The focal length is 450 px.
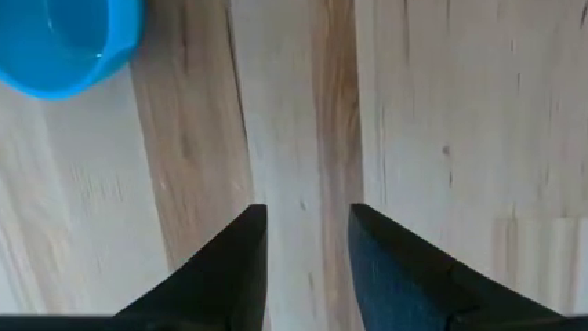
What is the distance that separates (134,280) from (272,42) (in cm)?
12.7

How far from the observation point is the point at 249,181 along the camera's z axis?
18.3 centimetres

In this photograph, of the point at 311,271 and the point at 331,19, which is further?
the point at 311,271

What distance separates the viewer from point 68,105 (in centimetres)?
18.2

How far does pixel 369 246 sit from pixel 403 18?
0.10m

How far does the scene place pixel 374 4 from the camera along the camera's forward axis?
0.507 feet

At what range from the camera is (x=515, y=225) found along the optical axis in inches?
6.88

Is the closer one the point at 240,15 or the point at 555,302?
the point at 240,15

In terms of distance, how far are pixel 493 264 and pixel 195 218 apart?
123 mm

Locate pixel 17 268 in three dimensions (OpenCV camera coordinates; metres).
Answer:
(-0.136, 0.051, 0.214)

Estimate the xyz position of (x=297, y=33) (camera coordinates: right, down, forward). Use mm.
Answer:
(1, -48, 161)

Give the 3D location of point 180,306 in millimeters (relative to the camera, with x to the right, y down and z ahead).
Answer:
(-15, 19, 60)

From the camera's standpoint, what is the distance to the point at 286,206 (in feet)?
0.60

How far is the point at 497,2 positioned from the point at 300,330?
0.15m

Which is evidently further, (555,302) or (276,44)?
(555,302)

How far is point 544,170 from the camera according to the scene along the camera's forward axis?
0.17 metres

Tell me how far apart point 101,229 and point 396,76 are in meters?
0.14

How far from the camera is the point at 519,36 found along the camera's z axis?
0.15 meters

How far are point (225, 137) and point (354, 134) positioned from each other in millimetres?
50

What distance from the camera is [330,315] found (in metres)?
0.20

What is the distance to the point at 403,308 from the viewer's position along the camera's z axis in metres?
0.07
